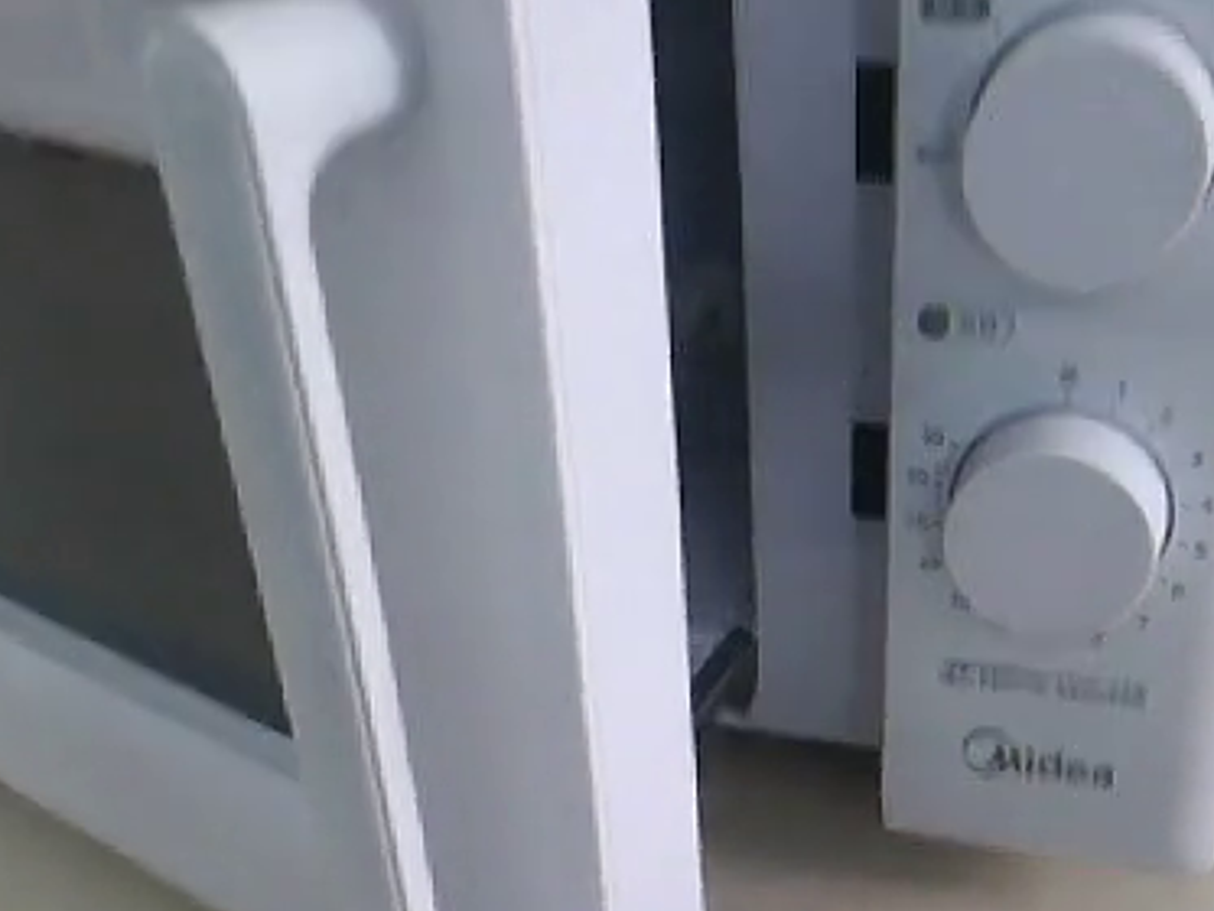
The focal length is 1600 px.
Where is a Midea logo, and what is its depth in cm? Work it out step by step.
Position in the image: (994, 753)
Edges: (963, 751), (1115, 767)
Span in the image = √((1115 − 963)² + (767 − 751)²) = 153 px
True span ≈ 3.4 cm
Distance from the camera = focal length × true span / span in the image = 1600 × 3.4 / 153 = 35.6 cm
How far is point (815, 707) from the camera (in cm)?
42.1
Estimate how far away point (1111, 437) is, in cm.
31.8
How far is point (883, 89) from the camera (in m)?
0.323
